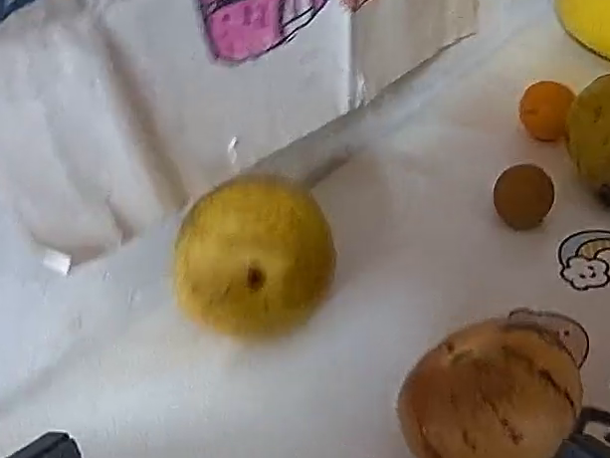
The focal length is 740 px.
Suppose the pear gets carried past the striped melon to its far side. Would it go right or left across the image?
1: left
2: right
2
If the striped melon drifted to the right in the image, would it gain clearance from the pear?
1: yes
2: no
1
Ranked by vertical place in the image, with rank 1 nearest the top edge, which of the pear or the striped melon has the higher-numbered rank?
1: the pear
2: the striped melon
2
